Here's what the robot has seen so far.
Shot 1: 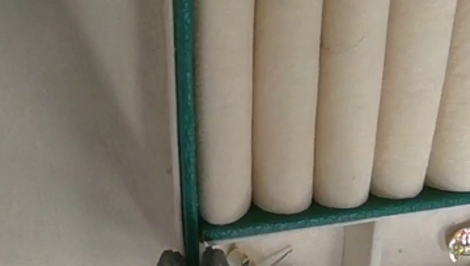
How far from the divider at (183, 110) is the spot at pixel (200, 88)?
7 mm
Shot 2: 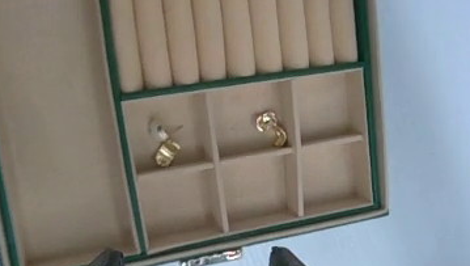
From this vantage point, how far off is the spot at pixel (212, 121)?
310 mm
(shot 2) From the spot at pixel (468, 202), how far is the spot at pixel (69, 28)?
325 mm
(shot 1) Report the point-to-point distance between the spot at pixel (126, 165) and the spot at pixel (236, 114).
32 mm
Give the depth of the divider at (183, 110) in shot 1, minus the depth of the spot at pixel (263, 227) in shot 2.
-201 mm
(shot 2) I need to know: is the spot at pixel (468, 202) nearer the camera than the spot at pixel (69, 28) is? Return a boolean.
false
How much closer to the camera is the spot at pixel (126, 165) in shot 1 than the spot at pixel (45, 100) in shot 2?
142 mm
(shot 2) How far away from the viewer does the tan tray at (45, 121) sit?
281 mm
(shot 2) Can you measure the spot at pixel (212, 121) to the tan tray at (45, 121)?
88 mm
